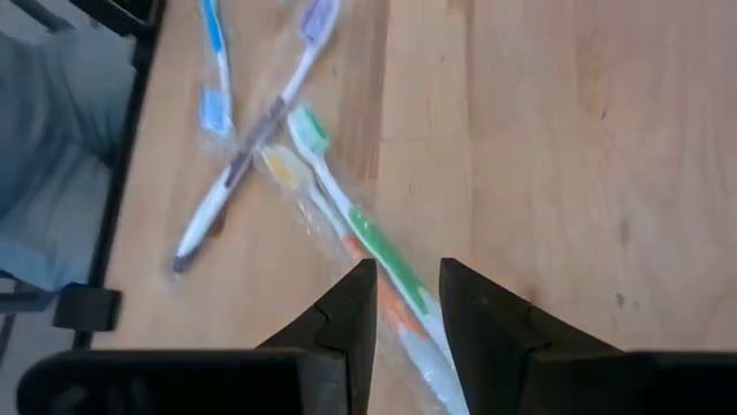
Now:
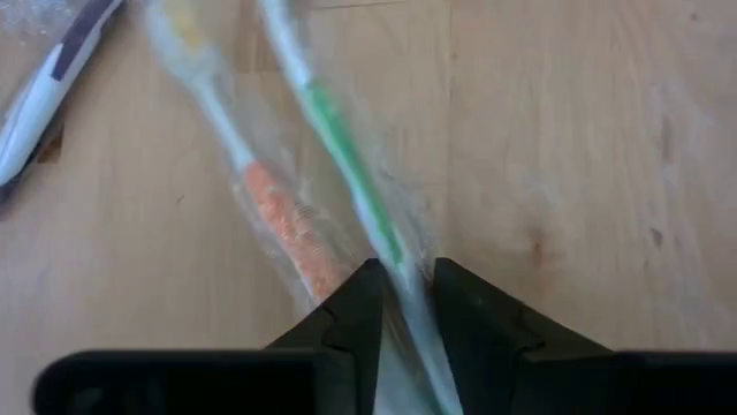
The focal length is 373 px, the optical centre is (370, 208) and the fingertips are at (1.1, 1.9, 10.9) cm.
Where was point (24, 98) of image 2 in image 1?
[208, 199]
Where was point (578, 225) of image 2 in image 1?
[562, 290]
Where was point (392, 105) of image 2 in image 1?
[434, 206]
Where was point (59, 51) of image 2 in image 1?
[229, 170]
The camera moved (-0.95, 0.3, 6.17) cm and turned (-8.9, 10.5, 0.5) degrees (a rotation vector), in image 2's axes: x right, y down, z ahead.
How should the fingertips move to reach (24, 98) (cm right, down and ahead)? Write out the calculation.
Match in image 1: (208, 199)
Lens distortion: small
With the camera's turn undone = (208, 199) rotated by (8.9, -10.5, -0.5) degrees = (114, 138)
Parallax in x = 114 - 24 = 90 px
Pixels from centre = 114 - 370 = -256 px
Depth = (focal length × move right - pixels from centre × move ahead) / parallax = (373 × (-0.95) - (-256) × 6.17) / 90 = (-354.35 - (-1579.52)) / 90 = 1225.17 / 90 = 13.6 cm
Right of the camera = (x - centre x) × depth / focal length = (24 - 370) × 13.6 / 373 = -12.6 cm
Down from the camera = (y - centre y) × depth / focal length = (98 - 208) × 13.6 / 373 = -4.0 cm
From the fingertips = (right, down, depth) - fingertips = (-12.6, -4.0, 13.6) - (1.1, 1.9, 10.9) = (-13.7, -5.9, 2.7) cm
Would closing now pinch that exact spot? no
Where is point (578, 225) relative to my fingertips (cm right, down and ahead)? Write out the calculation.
Match in image 1: (562, 290)
Lens distortion: small
With the camera's turn undone = (562, 290) rotated by (8.9, -10.5, -0.5) degrees = (480, 226)
Parallax in x = 480 - 578 = -98 px
Pixels from centre = 480 - 370 = 110 px
Depth = (focal length × move right - pixels from centre × move ahead) / parallax = (373 × (-0.95) - 110 × 6.17) / (-98) = (-354.35 - 678.7) / (-98) = -1033.05 / (-98) = 10.5 cm
Right of the camera = (x - centre x) × depth / focal length = (578 - 370) × 10.5 / 373 = 5.9 cm
Down from the camera = (y - centre y) × depth / focal length = (225 - 208) × 10.5 / 373 = 0.5 cm
From the fingertips = (right, down, depth) - fingertips = (5.9, 0.5, 10.5) - (1.1, 1.9, 10.9) = (4.8, -1.4, -0.4) cm
Would closing now pinch that exact spot? maybe
